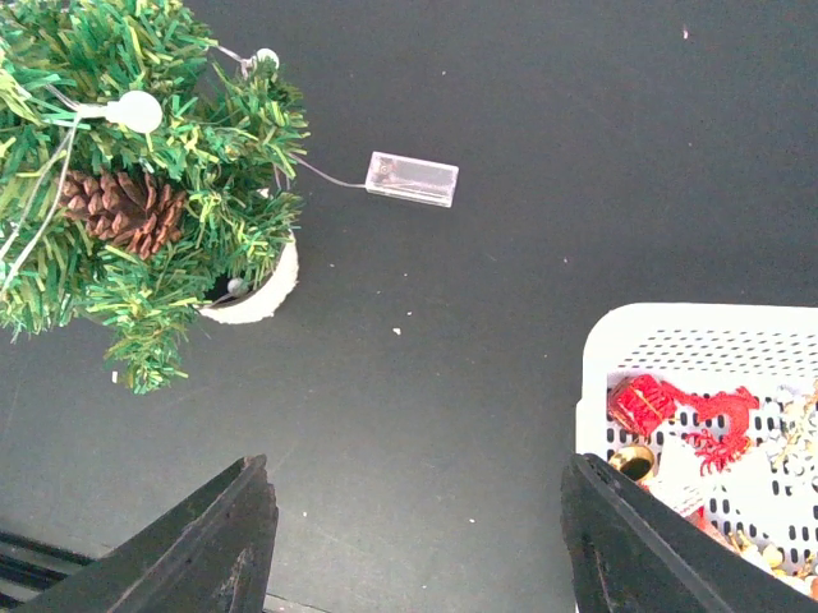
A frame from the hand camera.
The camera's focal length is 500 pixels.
If someone who confuses left with right were asked to point at the object on the left here, which would they point at, the pine cone or the red present?
A) the pine cone
B) the red present

B) the red present

Dragging the mouse pointer from the red present to the pine cone in this image, which way would it move, right or left?
A) right
B) left

B) left

In a camera frame with z pointing forward, is the z-offset from the red present to the pine cone negative or positive?
A) positive
B) negative

B) negative

